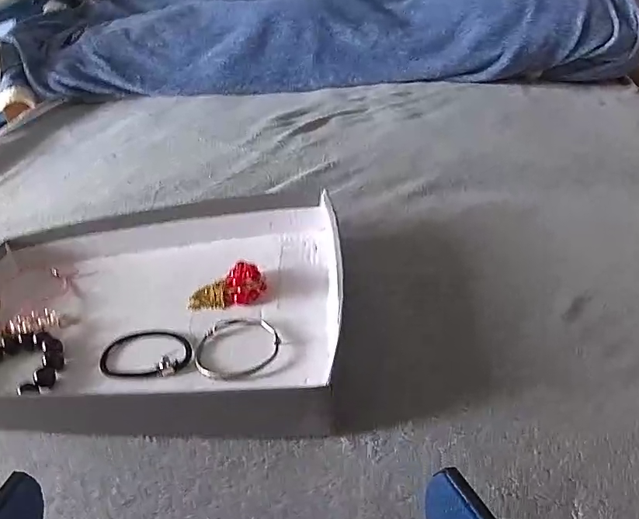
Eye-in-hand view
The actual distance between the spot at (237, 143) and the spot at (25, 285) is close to 30.9 centimeters.
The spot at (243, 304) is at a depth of 30.3 centimeters.
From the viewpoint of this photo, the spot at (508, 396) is 22.8 centimeters away.
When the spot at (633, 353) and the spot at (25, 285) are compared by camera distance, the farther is the spot at (25, 285).
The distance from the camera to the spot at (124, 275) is 35.0 centimeters.
